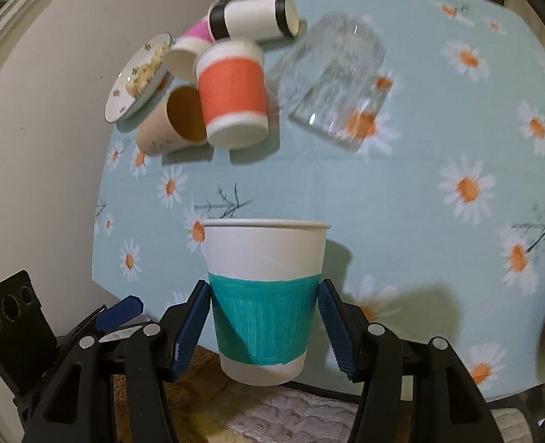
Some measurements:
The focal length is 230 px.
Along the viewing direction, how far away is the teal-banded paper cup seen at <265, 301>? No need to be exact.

Its depth is about 101 millimeters.

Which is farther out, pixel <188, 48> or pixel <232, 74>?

The farther one is pixel <188, 48>.

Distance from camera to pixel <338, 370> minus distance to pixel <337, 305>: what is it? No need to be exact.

65 millimeters more distance.

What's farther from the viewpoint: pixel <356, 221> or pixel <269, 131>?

Pixel <269, 131>, I'd say.

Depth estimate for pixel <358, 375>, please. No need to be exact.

62 millimeters, roughly.

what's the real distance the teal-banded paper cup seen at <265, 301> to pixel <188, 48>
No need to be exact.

They're about 272 millimeters apart.

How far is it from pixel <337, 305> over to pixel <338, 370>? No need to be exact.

approx 113 millimeters

